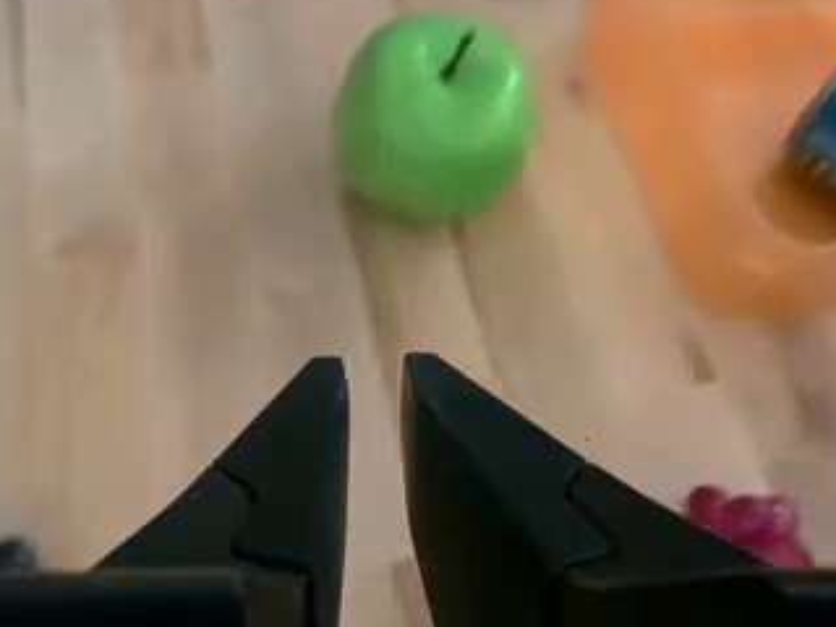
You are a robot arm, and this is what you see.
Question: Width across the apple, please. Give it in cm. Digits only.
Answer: 7

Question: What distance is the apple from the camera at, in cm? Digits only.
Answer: 31

